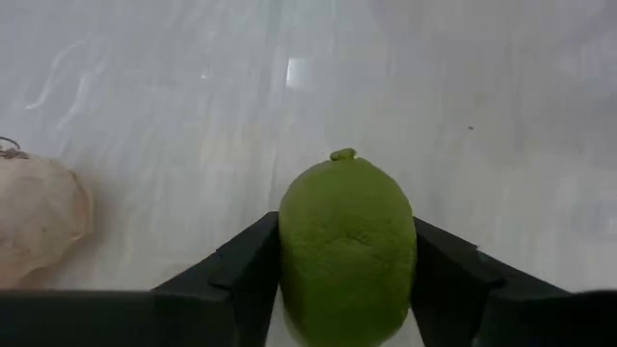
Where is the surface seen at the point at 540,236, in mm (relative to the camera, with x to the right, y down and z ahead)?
(86, 22, 116)

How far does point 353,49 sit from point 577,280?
4.77 inches

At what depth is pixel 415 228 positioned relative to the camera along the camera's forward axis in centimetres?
8.9

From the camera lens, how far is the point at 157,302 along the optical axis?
0.04 m

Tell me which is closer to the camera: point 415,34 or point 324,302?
point 324,302

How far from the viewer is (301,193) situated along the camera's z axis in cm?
8.4

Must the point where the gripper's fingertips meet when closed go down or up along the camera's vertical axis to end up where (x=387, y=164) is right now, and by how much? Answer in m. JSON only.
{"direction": "up", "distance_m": 0.024}

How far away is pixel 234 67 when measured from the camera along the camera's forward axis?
0.12 metres

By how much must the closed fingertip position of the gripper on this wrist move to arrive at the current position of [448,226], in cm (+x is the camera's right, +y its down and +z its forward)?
(4.1, -0.1, 0.5)

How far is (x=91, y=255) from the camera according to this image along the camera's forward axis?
10.7 cm

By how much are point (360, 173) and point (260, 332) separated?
48mm

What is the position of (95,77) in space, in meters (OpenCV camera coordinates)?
(-0.084, -0.038, 0.120)

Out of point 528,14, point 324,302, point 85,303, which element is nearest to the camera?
point 85,303

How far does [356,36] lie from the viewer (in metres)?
0.13

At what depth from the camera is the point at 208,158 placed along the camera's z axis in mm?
116

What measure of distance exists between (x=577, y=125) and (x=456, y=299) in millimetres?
106

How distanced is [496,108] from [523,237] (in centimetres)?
5.1

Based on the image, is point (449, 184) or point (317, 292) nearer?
point (317, 292)

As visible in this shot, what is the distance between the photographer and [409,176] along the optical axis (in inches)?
4.64

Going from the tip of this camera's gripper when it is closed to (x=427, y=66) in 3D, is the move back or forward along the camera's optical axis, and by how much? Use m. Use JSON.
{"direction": "forward", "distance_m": 0.019}

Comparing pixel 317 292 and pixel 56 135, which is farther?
pixel 56 135

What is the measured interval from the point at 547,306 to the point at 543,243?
8.6cm

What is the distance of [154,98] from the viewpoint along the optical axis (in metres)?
0.12

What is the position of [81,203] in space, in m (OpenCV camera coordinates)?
(-0.072, 0.009, 0.097)

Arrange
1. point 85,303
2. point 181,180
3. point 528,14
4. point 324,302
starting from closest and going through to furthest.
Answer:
point 85,303
point 324,302
point 181,180
point 528,14

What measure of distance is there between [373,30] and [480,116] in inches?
2.21

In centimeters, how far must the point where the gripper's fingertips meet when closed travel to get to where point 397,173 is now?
3.1
